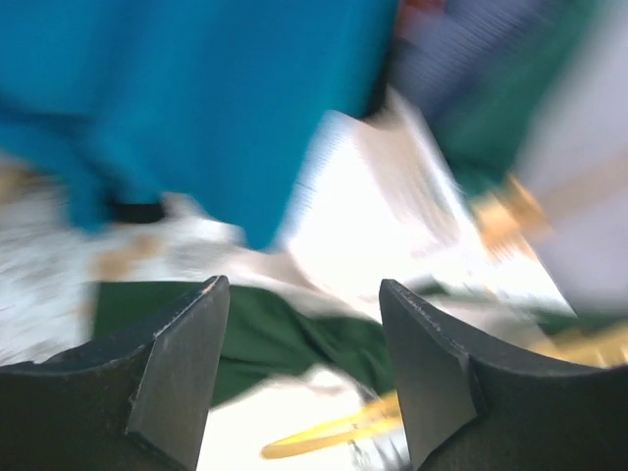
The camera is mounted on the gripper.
If you measured from the camera, how much farther would the point at 310,385 be than the point at 227,295?
[A] 450 millimetres
[B] 281 millimetres
Answer:
[B] 281 millimetres
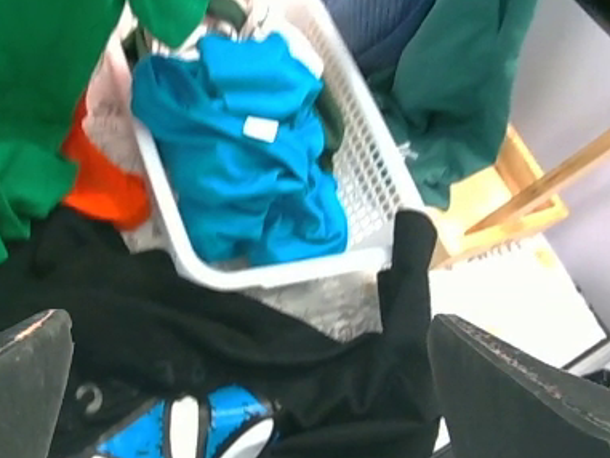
If you measured from the camera, how much farther would the point at 509,335 be than the point at 280,216?
[A] 179 millimetres
[B] 98 millimetres
Answer:
[A] 179 millimetres
